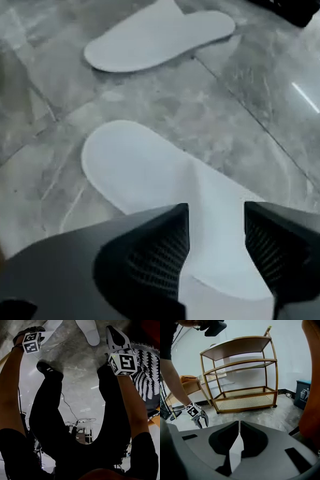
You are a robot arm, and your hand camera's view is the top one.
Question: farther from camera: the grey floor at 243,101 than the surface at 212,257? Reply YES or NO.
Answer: YES

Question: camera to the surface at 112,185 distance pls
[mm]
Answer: Roughly 181 mm.

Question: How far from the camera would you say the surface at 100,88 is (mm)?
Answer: 214 mm, roughly.

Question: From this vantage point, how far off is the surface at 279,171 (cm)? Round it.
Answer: Looks like 18 cm.

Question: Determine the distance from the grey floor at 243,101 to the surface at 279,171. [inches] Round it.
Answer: Best guess: 4 in.

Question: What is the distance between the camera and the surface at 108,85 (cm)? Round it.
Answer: Looks like 21 cm.

